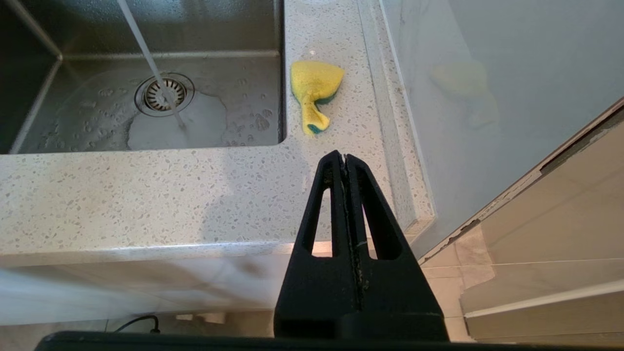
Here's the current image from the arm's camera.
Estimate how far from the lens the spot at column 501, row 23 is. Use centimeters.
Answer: about 17.8 centimeters
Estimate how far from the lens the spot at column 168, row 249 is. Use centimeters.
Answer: about 29.3 centimeters
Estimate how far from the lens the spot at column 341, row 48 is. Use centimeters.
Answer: about 39.6 centimeters
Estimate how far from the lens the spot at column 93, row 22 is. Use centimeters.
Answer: about 57.9 centimeters
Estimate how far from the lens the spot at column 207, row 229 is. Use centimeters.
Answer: about 29.6 centimeters
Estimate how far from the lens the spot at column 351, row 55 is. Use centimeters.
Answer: about 39.3 centimeters
